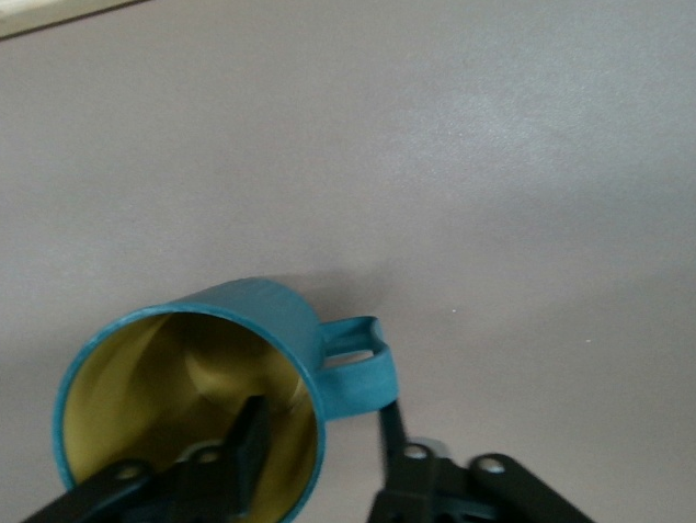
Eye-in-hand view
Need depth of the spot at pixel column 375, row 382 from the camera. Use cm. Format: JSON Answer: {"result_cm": 13.8}
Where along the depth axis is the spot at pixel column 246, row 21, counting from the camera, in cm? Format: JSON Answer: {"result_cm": 20.3}
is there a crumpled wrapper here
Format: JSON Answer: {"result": false}
